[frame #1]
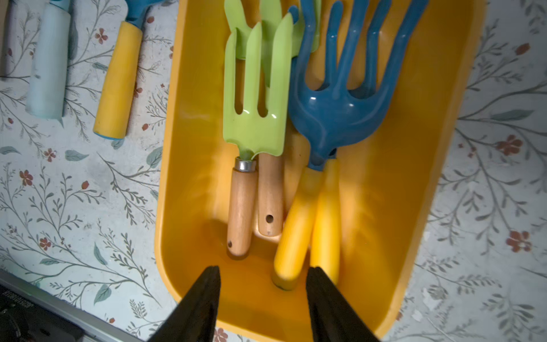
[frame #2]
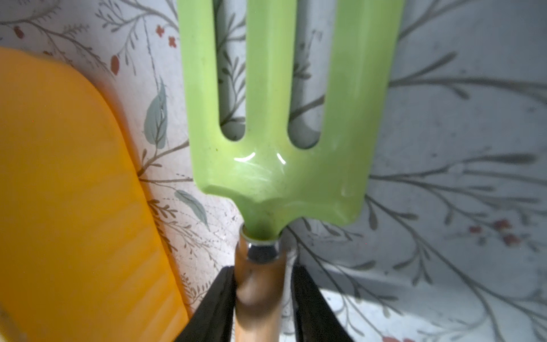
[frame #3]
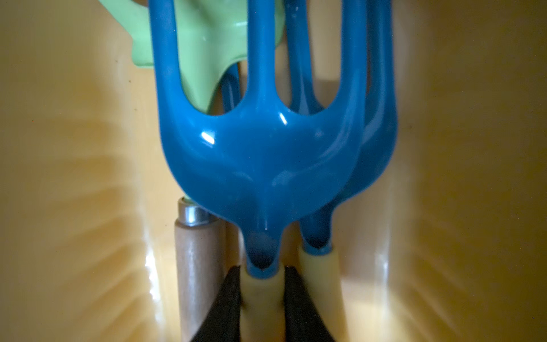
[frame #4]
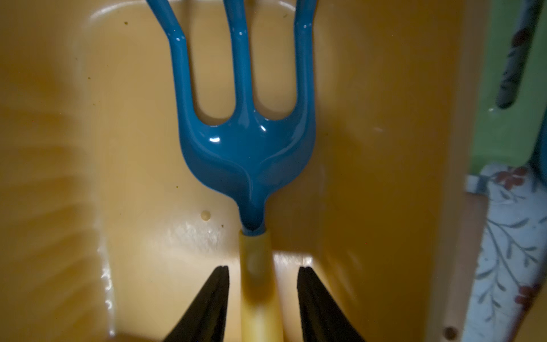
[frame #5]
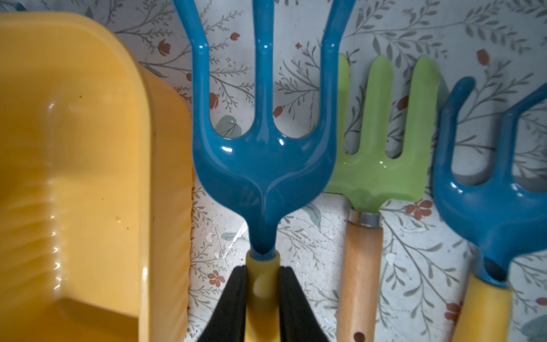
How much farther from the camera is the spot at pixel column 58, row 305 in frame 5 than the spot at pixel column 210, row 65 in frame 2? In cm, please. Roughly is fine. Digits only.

12

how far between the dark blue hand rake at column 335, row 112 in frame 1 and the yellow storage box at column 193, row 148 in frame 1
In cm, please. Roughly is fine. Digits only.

12

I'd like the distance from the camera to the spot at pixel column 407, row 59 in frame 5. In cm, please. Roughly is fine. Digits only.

13

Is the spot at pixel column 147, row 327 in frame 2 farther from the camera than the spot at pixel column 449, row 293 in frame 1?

No.

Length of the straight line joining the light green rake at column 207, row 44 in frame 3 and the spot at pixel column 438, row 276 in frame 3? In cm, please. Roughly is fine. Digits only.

13

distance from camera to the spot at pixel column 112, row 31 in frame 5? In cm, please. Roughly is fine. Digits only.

16

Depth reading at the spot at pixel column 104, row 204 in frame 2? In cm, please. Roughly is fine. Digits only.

9

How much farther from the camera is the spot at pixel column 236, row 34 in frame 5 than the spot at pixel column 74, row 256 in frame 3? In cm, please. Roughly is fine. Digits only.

6

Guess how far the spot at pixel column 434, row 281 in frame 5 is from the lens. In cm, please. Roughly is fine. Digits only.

14

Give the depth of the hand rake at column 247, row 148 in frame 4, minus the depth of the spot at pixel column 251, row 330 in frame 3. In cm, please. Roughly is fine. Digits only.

3

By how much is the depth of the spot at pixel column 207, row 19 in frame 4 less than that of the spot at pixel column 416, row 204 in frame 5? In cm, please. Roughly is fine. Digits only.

4

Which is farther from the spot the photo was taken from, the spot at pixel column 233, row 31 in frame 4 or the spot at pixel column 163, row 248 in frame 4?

spot at pixel column 163, row 248 in frame 4

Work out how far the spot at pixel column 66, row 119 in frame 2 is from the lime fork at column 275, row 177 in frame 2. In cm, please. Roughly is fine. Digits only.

9

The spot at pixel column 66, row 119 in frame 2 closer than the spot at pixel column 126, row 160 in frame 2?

Yes.

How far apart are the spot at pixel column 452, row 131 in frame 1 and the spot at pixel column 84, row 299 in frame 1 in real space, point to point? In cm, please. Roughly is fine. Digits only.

39

